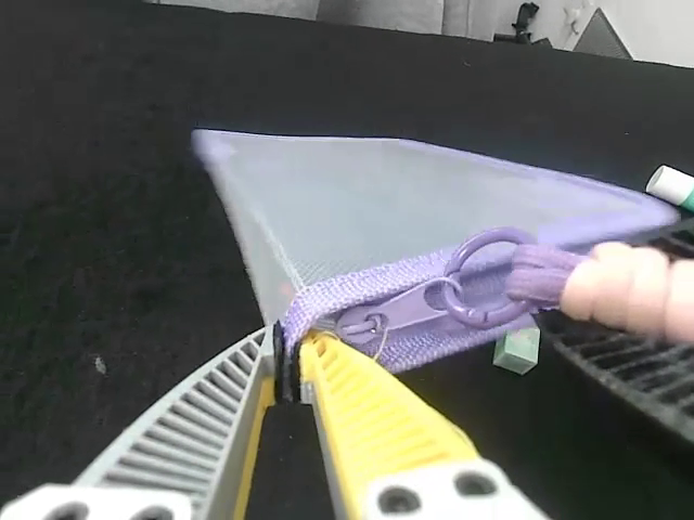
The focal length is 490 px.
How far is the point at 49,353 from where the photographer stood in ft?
0.73

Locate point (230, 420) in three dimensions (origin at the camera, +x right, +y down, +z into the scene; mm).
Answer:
(-23, 31, 95)

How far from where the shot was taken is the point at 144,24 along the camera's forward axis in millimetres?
372

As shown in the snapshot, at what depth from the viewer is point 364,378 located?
0.358 feet

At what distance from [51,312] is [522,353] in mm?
230

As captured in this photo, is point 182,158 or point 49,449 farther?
point 182,158

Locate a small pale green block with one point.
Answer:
[518,349]

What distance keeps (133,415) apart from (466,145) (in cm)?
25.6

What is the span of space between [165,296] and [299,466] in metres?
0.10

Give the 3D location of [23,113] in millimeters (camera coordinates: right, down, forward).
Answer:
(-203, -91, 306)

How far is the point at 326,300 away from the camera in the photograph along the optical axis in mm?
137

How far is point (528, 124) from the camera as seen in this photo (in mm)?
358

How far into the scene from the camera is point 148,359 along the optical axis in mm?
226

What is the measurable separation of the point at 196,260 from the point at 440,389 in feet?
0.47

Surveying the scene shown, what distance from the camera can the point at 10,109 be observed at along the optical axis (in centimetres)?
30.7

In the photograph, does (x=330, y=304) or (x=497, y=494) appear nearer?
(x=497, y=494)

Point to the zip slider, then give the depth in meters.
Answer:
[382, 321], 0.147 meters

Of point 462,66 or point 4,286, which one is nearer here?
point 4,286

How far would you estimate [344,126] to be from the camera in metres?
0.32
